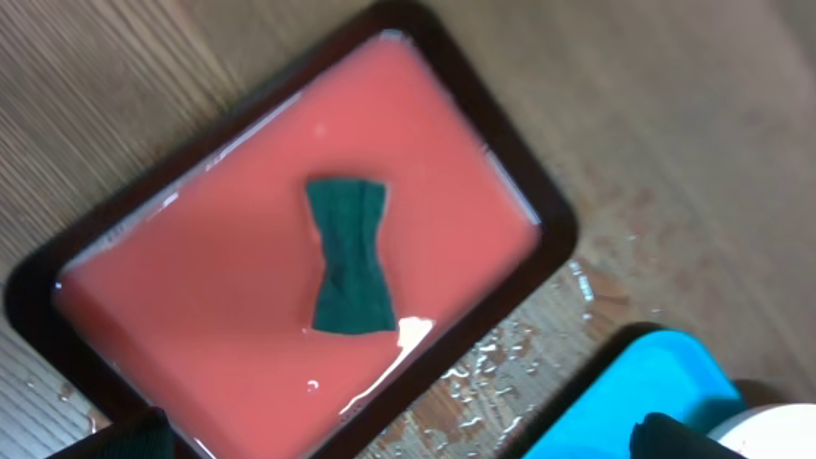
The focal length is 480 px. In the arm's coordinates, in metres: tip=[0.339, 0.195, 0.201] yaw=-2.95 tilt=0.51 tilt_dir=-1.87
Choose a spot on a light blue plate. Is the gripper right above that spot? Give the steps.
Light blue plate: pixel (662, 379)
Where the gripper would land: (317, 318)
Error right in the picture ~ 0.258 m
Error up in the picture ~ -0.053 m
Picture right, in the arm's axes = (cos(yaw), sin(yaw)) = (cos(-2.95), sin(-2.95)) = (-0.982, -0.190)
Picture up, in the arm's axes = (-sin(yaw), cos(yaw)) = (0.190, -0.982)
Move = error right * picture right + error up * picture up = 0.258 * (-0.982, -0.190) + (-0.053) * (0.190, -0.982) = (-0.263, 0.003) m
New position = tip + move = (0.339, 0.195) + (-0.263, 0.003) = (0.076, 0.198) m
Length of the move = sqrt((-0.263)**2 + 0.003**2) = 0.263 m
Lined up (within 0.02 m)? 0.263 >= 0.02, so no
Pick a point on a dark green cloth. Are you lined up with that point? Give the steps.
Dark green cloth: pixel (353, 313)
Where the gripper would land: (317, 318)
Error right in the picture ~ 0.020 m
Error up in the picture ~ 0.003 m
Picture right, in the arm's axes = (cos(yaw), sin(yaw)) = (cos(-2.95), sin(-2.95)) = (-0.982, -0.190)
Picture up, in the arm's axes = (-sin(yaw), cos(yaw)) = (0.190, -0.982)
Move = error right * picture right + error up * picture up = 0.020 * (-0.982, -0.190) + 0.003 * (0.190, -0.982) = (-0.019, -0.007) m
New position = tip + move = (0.339, 0.195) + (-0.019, -0.007) = (0.320, 0.188) m
Length of the move = sqrt((-0.019)**2 + (-0.007)**2) = 0.02025 m
Lined up (within 0.02 m)? 0.02025 >= 0.02, so no
